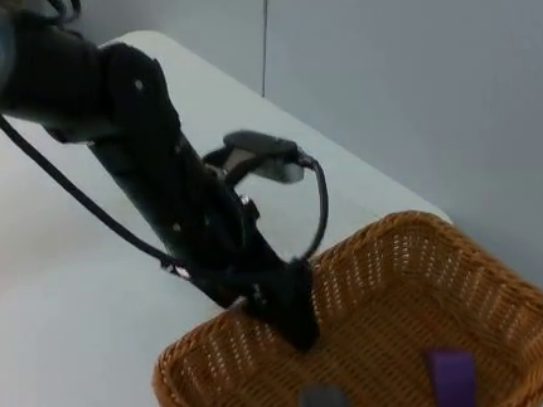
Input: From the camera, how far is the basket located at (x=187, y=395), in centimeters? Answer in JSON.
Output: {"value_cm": 58.0}
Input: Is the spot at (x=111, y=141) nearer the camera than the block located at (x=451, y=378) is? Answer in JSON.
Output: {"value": true}
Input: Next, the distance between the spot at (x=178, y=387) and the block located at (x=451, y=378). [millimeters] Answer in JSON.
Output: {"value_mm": 218}
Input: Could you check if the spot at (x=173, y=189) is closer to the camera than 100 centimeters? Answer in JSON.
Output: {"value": true}
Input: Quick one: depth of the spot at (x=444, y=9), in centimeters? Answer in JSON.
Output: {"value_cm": 68.3}
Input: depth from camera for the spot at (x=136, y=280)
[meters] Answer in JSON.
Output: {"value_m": 0.699}
